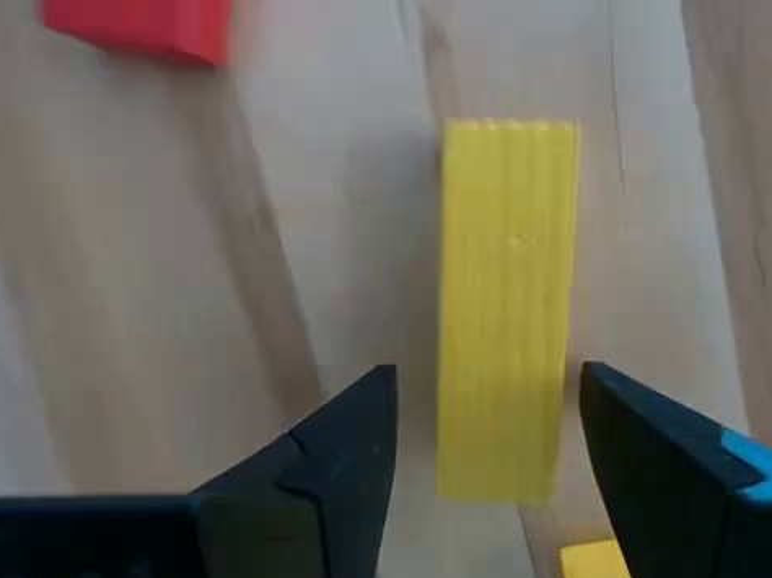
Question: For the red block at column 135, row 31 to have a smaller x coordinate than the yellow bar, which way must the x-axis increase across the image: left or right?
Answer: right

Question: Which side of the photo is the yellow bar on, left or right?
Answer: right

Question: If pixel rows were numbered from the bottom of the photo upward, which of the yellow bar or the red block at column 135, row 31 would sit on a lower-numbered row?
Answer: the yellow bar

Question: Suppose the red block at column 135, row 31 and a cup placed at the exact middle of the image trade positions. Which way does the red block at column 135, row 31 travel, left or right?
Answer: right

Question: Scanning the photo from top to bottom, which of the yellow bar or the red block at column 135, row 31 would you reach first?
Answer: the red block

